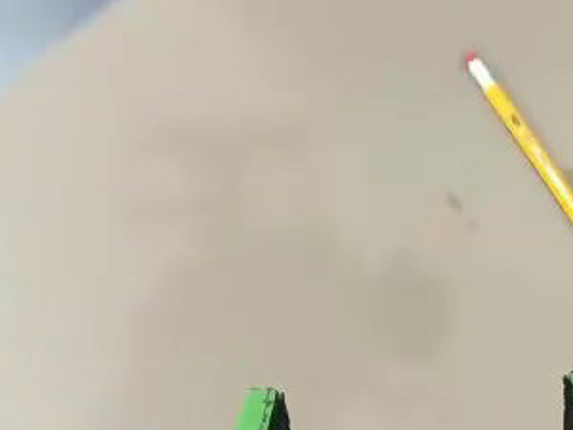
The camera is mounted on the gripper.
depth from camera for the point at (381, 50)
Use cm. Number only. 31.6
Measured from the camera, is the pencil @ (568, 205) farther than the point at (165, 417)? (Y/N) N
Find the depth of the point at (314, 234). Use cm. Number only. 32.9
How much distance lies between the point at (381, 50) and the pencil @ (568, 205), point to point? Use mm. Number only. 114
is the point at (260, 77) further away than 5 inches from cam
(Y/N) Y
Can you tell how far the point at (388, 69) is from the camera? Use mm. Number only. 316
